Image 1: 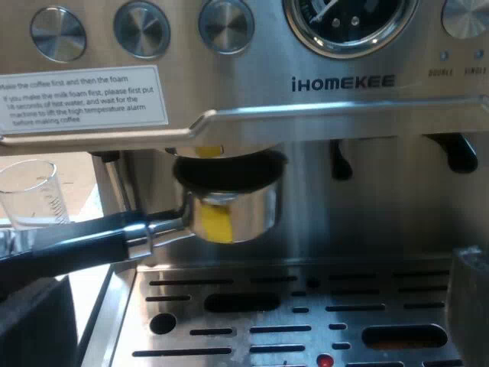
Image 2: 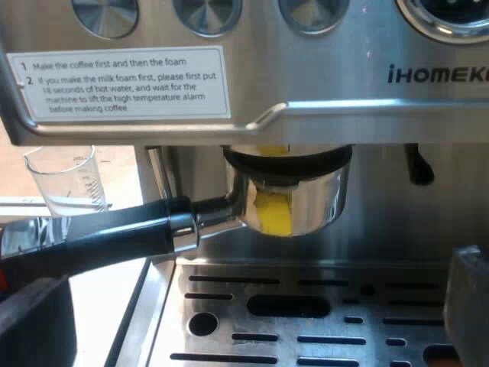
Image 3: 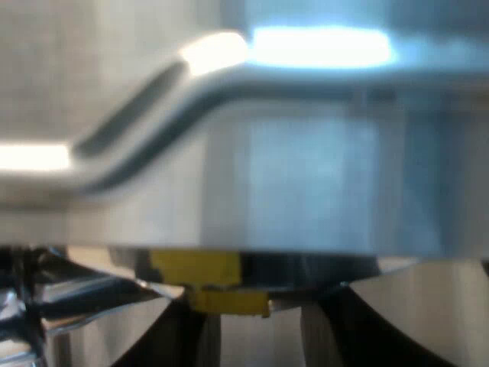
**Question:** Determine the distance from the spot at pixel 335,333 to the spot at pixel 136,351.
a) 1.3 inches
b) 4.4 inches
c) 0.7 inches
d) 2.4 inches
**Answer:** a

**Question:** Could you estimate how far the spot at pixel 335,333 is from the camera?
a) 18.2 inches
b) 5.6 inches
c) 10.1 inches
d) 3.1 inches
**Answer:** d

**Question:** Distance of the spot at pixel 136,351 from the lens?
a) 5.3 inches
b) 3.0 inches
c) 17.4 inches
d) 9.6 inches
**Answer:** b

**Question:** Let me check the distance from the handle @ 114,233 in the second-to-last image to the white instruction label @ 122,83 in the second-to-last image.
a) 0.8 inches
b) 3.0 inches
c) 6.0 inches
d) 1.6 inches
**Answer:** b

